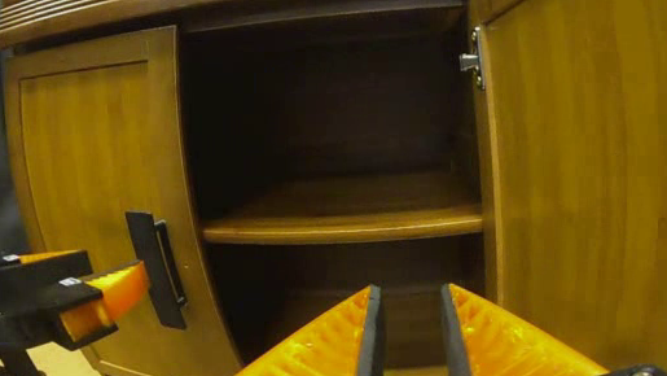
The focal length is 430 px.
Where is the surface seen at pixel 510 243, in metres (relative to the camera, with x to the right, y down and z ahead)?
(0.144, 0.058, 0.323)

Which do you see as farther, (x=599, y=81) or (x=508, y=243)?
(x=508, y=243)

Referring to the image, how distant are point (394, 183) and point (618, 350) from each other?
0.464m

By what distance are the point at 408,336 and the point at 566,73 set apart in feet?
2.018

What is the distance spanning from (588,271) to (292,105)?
2.099 ft

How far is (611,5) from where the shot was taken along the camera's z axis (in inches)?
4.93

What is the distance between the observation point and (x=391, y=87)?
2.336 feet

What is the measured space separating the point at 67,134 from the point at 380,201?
0.372 meters

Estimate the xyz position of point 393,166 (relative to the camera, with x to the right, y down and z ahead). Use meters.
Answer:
(0.107, -0.043, 0.742)

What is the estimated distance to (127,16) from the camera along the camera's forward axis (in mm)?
331

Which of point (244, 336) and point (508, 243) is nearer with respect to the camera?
point (508, 243)

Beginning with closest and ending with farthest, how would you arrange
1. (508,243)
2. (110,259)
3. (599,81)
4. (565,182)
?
(599,81), (565,182), (508,243), (110,259)

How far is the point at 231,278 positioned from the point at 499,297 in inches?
11.88

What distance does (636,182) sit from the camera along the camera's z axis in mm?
138

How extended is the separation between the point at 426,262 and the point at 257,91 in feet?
1.617

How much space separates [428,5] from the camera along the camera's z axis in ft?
1.057

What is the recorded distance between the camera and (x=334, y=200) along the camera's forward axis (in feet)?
1.729

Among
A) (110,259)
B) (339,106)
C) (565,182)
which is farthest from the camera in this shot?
(339,106)

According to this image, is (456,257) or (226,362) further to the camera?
(456,257)

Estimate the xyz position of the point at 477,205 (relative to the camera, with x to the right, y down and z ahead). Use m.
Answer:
(0.150, 0.025, 0.423)

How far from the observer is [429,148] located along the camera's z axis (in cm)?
72.3

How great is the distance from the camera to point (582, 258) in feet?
0.651

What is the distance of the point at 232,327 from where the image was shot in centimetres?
43.9
